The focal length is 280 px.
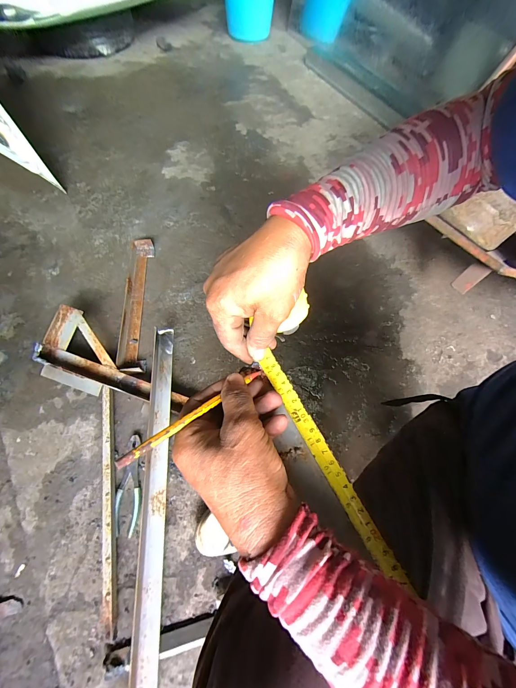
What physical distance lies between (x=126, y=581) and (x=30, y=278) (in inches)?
35.37

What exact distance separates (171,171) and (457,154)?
4.117 ft

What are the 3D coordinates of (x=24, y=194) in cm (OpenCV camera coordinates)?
(-93.7, -59.8, 111.1)

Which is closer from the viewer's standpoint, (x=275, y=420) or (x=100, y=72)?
(x=275, y=420)

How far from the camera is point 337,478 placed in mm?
229

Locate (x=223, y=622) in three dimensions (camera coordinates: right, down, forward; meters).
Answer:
(-0.028, 0.226, 0.225)

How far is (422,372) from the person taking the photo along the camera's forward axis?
0.782 metres

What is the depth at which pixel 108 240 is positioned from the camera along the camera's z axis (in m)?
0.992

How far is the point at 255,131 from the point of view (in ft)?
4.343

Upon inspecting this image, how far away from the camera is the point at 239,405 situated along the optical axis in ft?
0.701

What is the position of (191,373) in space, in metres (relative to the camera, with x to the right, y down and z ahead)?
(-0.181, 0.082, 0.757)

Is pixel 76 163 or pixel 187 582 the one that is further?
pixel 76 163

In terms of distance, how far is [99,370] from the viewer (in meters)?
0.710

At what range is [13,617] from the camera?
529 mm

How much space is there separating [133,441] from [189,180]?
1065 mm

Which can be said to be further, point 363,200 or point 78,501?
point 78,501

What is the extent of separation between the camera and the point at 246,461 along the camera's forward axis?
0.183 metres

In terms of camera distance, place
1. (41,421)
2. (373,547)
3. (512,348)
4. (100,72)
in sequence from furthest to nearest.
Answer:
1. (100,72)
2. (512,348)
3. (41,421)
4. (373,547)

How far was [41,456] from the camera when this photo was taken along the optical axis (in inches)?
25.64

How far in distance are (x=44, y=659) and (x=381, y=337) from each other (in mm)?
1016

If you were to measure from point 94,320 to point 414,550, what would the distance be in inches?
34.80

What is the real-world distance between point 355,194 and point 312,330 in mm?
613

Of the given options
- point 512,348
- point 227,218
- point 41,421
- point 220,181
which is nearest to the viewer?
point 41,421
